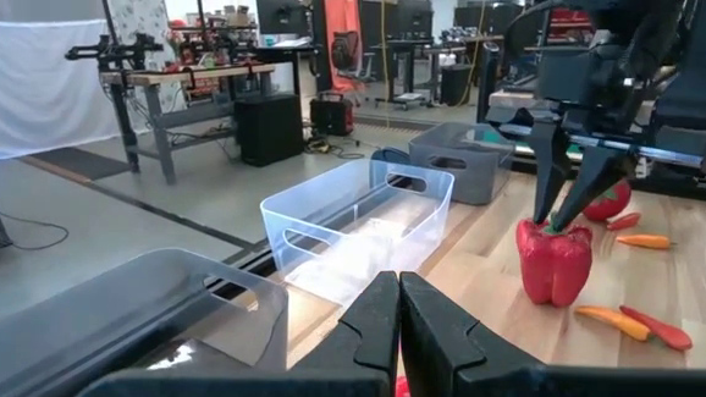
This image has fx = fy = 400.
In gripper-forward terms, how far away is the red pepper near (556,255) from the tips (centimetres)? roughly 20.5 cm
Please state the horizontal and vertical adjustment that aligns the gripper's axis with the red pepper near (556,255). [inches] 5.9 in to the right, 3.3 in down
